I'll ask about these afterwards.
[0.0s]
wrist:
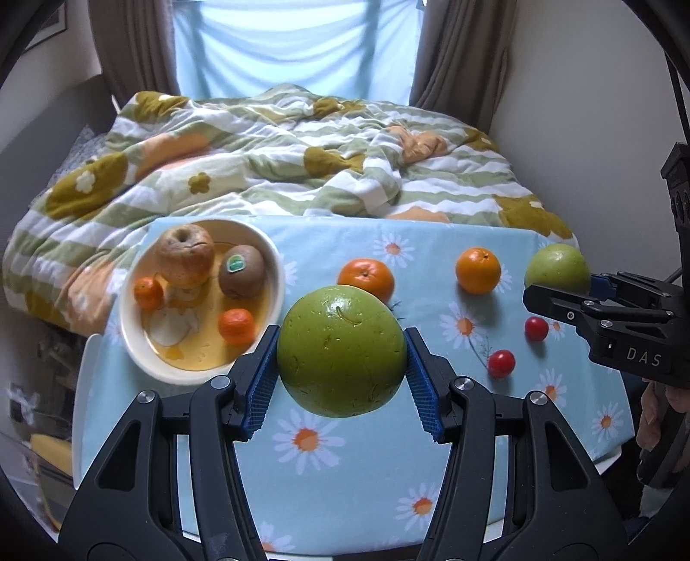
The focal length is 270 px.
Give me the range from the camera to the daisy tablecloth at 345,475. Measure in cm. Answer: ~18 centimeters
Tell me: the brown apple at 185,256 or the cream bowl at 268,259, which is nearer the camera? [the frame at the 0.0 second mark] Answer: the brown apple
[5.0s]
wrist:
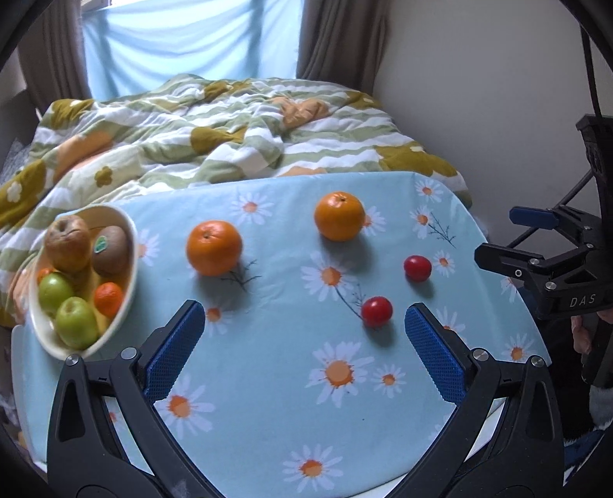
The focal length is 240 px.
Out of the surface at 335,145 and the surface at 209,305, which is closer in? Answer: the surface at 209,305
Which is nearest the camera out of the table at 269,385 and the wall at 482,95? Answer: the table
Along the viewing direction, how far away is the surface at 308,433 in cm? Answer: ~17 centimeters
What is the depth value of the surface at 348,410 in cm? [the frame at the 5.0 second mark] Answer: ~18 centimeters
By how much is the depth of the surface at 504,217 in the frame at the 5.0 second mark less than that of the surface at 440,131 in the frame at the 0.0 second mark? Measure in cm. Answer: 29 centimeters
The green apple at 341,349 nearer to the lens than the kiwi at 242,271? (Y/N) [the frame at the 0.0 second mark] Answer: Y
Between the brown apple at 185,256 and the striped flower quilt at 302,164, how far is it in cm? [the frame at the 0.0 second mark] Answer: ~52 centimeters
